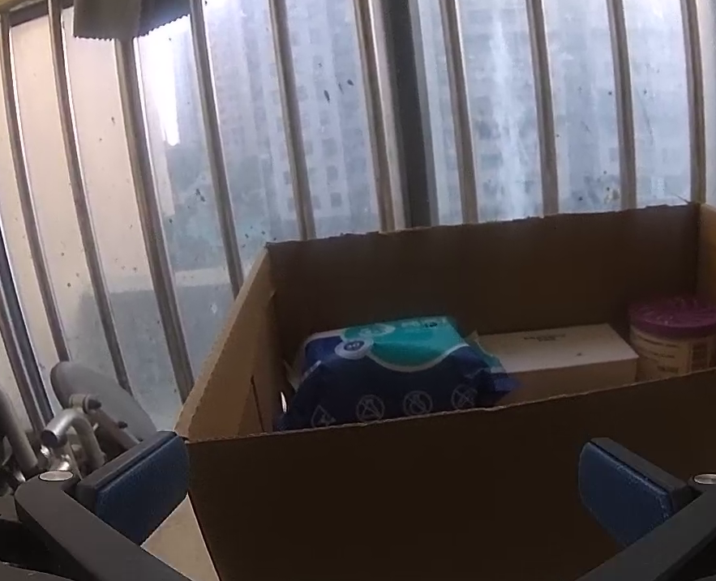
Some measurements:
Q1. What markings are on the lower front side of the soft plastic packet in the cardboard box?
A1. A row of pale outlined icons

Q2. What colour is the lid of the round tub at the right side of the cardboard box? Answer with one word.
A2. Purple

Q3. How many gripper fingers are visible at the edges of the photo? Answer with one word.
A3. Two

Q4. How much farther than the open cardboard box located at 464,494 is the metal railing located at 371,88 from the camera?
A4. About 69.0 centimetres.

